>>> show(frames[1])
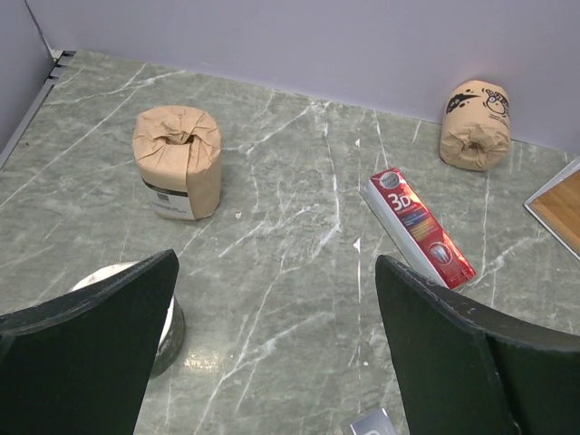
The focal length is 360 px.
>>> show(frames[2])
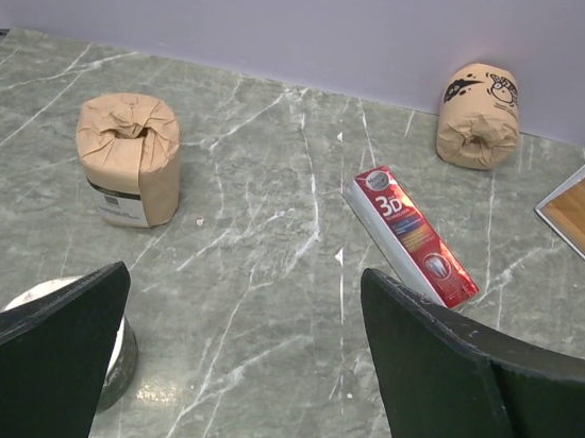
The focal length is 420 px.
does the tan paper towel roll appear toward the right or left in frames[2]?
Right.
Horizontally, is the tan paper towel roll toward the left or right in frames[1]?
Right.
